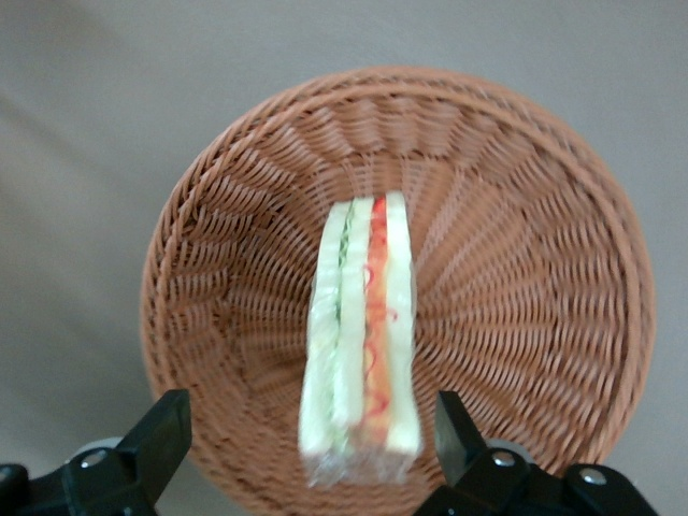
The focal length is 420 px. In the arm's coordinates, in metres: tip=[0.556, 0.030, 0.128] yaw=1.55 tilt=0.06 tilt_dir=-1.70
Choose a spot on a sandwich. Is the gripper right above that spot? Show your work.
Sandwich: pixel (359, 332)
Where the gripper would land: (320, 379)
Error right in the image ≈ 0.016 m
Error up in the image ≈ 0.015 m
Image right, in the arm's axes = (cos(yaw), sin(yaw)) = (cos(1.55), sin(1.55)) = (0.021, 1.000)
Image up, in the arm's axes = (-sin(yaw), cos(yaw)) = (-1.000, 0.021)
Move = error right · image right + error up · image up = 0.016 · (0.021, 1.000) + 0.015 · (-1.000, 0.021) = (-0.015, 0.016) m
Goal = tip + move = (0.556, 0.030) + (-0.015, 0.016) = (0.541, 0.046) m
Length of the move = √((-0.015)² + 0.016²) = 0.022 m
Lined up (within 0.02 m)? 0.022 ≥ 0.02, so no
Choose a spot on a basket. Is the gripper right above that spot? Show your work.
Basket: pixel (516, 216)
Where the gripper would land: (320, 379)
Error right in the image ≈ 0.114 m
Error up in the image ≈ 0.064 m
Image right, in the arm's axes = (cos(yaw), sin(yaw)) = (cos(1.55), sin(1.55)) = (0.021, 1.000)
Image up, in the arm's axes = (-sin(yaw), cos(yaw)) = (-1.000, 0.021)
Move = error right · image right + error up · image up = 0.114 · (0.021, 1.000) + 0.064 · (-1.000, 0.021) = (-0.062, 0.115) m
Goal = tip + move = (0.556, 0.030) + (-0.062, 0.115) = (0.494, 0.145) m
Length of the move = √((-0.062)² + 0.115²) = 0.131 m
Lined up (within 0.02 m)? 0.131 ≥ 0.02, so no
